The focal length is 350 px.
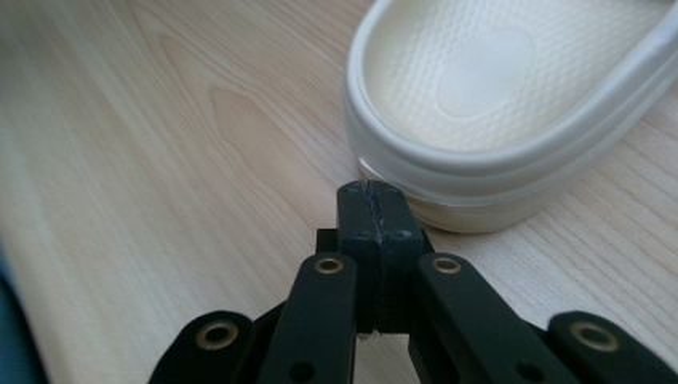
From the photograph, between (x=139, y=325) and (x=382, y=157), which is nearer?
(x=382, y=157)

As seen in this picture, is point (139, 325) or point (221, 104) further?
point (221, 104)

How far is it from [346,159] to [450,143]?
0.157ft

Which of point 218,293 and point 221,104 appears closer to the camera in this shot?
point 218,293

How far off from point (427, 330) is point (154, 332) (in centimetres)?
11.7

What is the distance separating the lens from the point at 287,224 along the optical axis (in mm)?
145

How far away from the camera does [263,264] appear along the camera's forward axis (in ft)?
0.460

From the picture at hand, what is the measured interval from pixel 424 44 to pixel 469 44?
0.018m

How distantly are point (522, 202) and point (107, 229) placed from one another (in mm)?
177

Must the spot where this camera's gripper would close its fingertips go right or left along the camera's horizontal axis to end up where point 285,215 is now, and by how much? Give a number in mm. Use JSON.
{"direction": "left", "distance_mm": 31}

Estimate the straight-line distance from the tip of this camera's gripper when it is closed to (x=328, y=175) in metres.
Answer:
0.042

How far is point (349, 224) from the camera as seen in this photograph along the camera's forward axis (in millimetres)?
83

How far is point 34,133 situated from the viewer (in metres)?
0.195

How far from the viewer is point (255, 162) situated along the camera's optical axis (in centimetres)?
16.0

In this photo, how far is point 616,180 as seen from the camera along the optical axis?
0.127 meters

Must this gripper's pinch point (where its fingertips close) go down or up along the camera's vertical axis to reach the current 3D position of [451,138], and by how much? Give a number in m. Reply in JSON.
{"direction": "up", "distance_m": 0.025}

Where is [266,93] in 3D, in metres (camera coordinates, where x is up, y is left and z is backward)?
(0.049, 0.036, -0.174)

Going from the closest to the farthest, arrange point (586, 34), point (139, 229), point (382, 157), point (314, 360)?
point (314, 360)
point (382, 157)
point (586, 34)
point (139, 229)

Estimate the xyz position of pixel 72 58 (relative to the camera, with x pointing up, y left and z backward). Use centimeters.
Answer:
(8.3, 16.5, -21.4)

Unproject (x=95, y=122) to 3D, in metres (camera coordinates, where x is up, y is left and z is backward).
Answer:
(0.038, 0.134, -0.189)

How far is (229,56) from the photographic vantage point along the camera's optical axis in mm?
189

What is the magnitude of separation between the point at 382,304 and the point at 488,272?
0.062m

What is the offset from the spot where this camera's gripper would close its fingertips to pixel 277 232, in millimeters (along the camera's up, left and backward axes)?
(-11, 34, -32)

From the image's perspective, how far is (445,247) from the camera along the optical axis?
124 millimetres

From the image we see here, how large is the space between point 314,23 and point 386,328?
0.537ft

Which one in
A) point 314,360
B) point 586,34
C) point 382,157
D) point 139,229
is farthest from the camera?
point 139,229

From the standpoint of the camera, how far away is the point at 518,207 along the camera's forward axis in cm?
12.2
